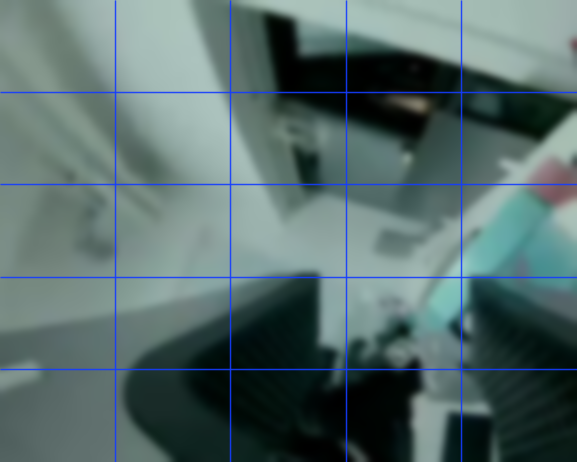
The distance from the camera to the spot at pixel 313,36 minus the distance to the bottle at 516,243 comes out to 119 centimeters.
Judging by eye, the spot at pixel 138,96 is 170 centimeters from the camera.
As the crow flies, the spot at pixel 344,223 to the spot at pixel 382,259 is 39 centimeters.
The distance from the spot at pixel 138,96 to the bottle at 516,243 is 192 centimeters.
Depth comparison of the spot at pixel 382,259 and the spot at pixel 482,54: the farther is the spot at pixel 382,259.
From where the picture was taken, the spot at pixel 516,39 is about 51 centimeters away.
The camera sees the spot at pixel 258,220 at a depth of 278 centimeters.
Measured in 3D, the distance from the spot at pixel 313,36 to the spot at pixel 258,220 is 166 centimeters.
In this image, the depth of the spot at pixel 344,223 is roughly 261 centimeters.
